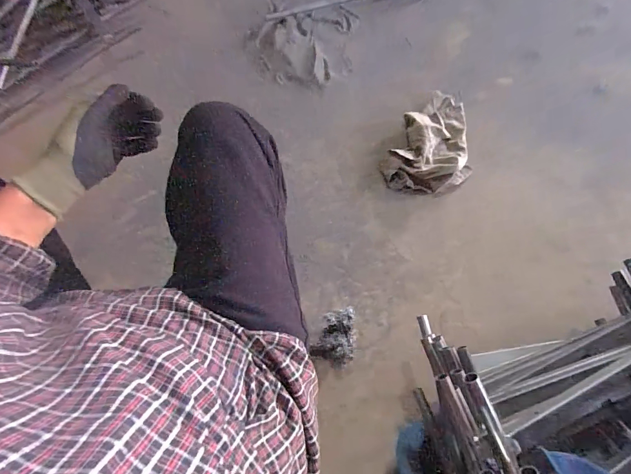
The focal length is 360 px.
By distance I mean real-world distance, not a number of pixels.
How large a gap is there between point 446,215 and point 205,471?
905 mm

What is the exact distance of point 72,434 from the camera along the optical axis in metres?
0.18

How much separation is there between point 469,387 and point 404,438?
0.815 feet

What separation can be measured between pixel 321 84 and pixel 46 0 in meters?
1.16

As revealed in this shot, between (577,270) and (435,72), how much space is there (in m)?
0.76

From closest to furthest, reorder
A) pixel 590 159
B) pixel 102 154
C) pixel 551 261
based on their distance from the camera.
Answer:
pixel 102 154 → pixel 551 261 → pixel 590 159

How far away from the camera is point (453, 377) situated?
1.684ft

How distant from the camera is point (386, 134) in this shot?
1.05 meters

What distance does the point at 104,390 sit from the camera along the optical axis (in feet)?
0.71

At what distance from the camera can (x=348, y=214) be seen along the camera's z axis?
3.191ft

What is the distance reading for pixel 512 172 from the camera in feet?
3.37

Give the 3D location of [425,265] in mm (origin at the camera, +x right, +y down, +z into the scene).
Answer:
(284, 72, 925)

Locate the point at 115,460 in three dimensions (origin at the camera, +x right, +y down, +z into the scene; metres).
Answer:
(-0.095, 0.106, 0.170)

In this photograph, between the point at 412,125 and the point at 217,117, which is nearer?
the point at 217,117

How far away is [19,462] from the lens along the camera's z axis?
0.16 m

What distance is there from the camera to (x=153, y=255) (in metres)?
1.00

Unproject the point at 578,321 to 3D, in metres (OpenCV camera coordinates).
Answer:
(0.606, 0.194, 0.826)

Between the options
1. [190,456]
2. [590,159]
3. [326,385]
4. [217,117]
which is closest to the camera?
[190,456]

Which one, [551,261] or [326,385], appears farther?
[551,261]

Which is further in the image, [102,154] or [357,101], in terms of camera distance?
[357,101]

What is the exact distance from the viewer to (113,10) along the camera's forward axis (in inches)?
50.70

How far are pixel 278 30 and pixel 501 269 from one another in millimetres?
1032

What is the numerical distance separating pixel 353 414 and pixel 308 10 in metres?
1.27
